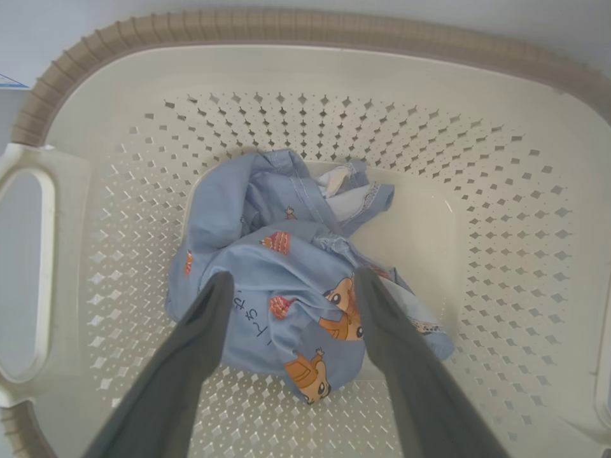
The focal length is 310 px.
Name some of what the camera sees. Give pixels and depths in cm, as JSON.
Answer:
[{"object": "bear-print clothes", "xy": [253, 255], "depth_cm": 21.2}, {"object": "basket", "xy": [341, 32], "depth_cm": 12.7}]

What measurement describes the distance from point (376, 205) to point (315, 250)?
0.231ft

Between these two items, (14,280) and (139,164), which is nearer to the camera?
(139,164)

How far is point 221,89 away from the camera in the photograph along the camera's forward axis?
0.160 meters

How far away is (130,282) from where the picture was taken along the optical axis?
0.688 feet

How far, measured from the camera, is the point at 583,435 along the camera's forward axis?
148 millimetres

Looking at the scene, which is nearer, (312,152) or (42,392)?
(42,392)

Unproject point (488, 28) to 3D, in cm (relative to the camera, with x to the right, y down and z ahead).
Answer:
(7.1, -7.8, 11.6)

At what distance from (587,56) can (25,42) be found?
0.267 meters

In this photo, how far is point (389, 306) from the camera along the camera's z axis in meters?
0.082

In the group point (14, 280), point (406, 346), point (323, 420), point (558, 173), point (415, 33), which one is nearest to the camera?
point (406, 346)

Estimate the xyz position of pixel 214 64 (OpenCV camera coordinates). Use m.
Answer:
(-0.043, -0.077, 0.141)

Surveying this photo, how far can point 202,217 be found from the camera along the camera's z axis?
0.225 meters

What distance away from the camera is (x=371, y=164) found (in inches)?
9.94

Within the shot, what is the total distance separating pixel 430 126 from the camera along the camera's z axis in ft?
0.602

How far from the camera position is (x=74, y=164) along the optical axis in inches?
6.01

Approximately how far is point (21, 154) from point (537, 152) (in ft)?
0.840

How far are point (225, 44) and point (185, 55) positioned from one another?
1.9cm
